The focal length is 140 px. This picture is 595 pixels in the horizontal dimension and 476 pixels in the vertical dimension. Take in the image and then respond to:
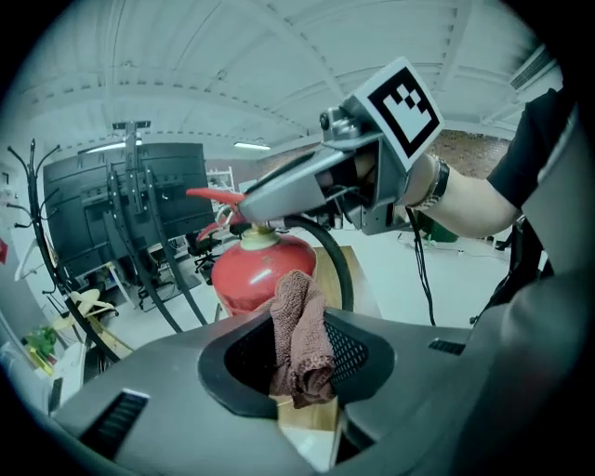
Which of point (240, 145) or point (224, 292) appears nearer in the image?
point (224, 292)

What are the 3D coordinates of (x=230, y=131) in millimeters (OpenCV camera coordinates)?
(-1590, -2579, 2933)

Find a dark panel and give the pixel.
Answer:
[121,204]

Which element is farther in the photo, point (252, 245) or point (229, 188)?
point (229, 188)

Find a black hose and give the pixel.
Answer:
(337, 265)

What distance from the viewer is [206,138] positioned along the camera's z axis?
2851 mm

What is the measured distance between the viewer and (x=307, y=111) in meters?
2.477

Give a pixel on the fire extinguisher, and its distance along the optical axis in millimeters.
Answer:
(251,275), 118 millimeters

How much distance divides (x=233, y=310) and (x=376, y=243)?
9.893ft

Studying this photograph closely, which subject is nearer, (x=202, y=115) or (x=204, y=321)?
(x=204, y=321)

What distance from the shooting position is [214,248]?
306.4 centimetres

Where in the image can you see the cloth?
(299,335)

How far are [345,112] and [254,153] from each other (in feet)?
17.563

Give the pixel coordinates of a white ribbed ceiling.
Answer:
(232, 65)

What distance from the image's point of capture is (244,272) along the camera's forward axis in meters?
0.121

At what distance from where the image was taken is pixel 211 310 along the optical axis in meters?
1.355

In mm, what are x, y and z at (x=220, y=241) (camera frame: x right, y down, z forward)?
(-1351, 156, 2465)

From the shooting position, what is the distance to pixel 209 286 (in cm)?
179.6

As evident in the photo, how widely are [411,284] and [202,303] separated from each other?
8.559ft

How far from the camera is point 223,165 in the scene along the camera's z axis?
13.022ft

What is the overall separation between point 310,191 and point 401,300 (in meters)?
1.754

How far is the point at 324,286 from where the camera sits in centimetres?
63.6
